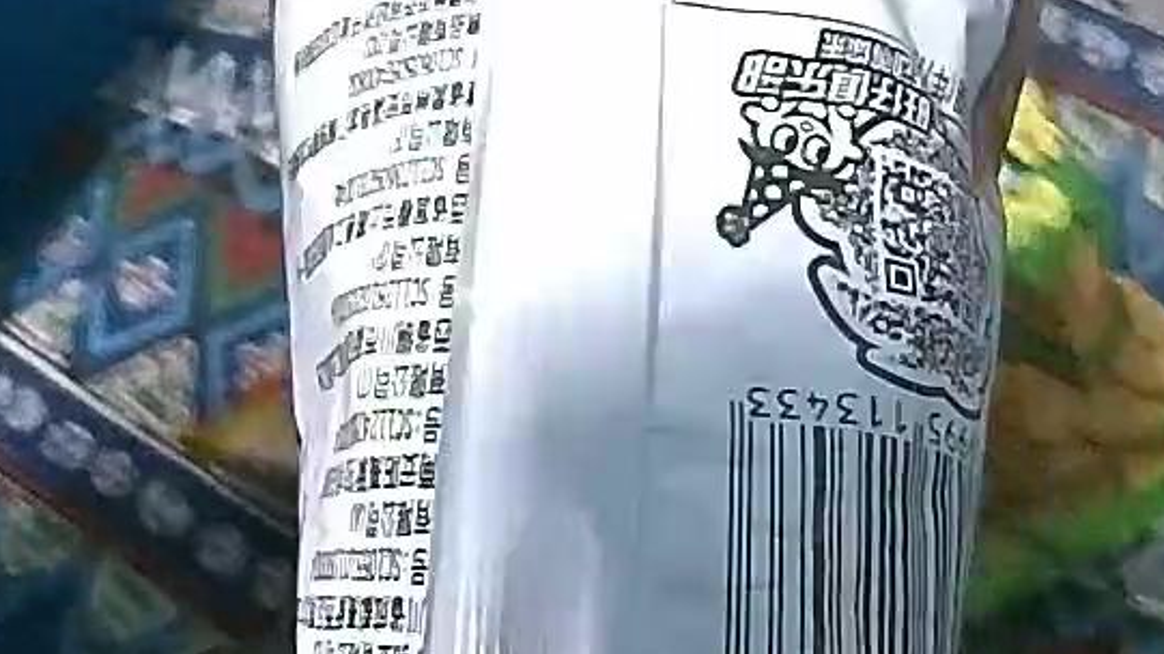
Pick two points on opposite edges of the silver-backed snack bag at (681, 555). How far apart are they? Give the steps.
Actual size ≈ 4.2 cm
Edges: (295, 534), (967, 572)
Size in the image = √((967 − 295)² + (572 − 534)²) = 673 px
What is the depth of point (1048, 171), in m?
0.245
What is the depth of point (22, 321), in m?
0.304
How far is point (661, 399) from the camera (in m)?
0.076
